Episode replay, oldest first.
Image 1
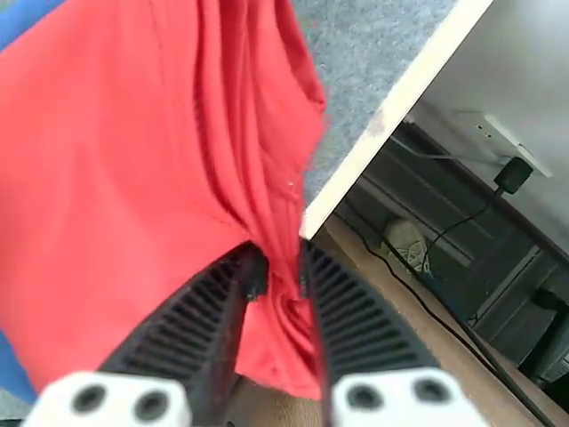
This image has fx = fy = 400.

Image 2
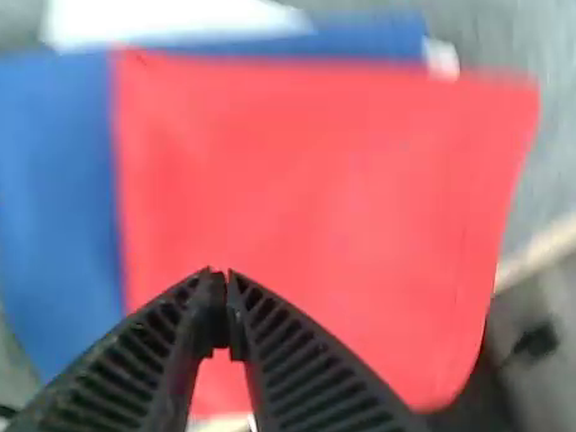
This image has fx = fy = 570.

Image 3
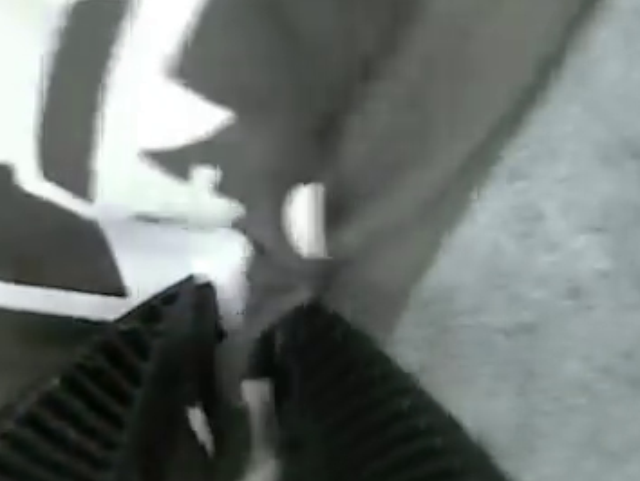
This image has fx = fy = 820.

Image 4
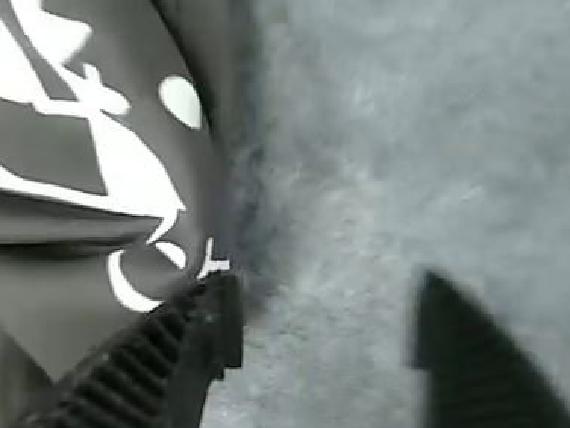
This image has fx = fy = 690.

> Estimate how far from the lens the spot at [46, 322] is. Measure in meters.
0.167 m.
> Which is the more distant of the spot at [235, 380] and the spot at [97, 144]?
The spot at [235, 380].
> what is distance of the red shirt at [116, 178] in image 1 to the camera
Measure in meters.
0.160 m.
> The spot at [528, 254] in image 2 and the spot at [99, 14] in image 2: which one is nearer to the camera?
The spot at [99, 14] in image 2.
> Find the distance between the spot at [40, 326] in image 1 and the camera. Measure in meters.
0.175 m.
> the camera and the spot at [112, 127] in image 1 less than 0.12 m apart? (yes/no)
No.
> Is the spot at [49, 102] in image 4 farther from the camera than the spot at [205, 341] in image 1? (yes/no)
Yes.
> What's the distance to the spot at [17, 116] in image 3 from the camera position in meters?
0.103 m.
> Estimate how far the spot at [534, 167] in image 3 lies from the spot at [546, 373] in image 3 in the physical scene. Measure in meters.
0.036 m.
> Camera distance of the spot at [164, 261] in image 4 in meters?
0.164 m.
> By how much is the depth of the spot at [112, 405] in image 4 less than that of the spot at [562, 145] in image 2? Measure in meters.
0.201 m.
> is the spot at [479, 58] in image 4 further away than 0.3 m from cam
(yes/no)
No.
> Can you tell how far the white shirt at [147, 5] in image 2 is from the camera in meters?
0.237 m.
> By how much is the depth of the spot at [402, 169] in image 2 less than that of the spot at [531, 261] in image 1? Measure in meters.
0.896 m.
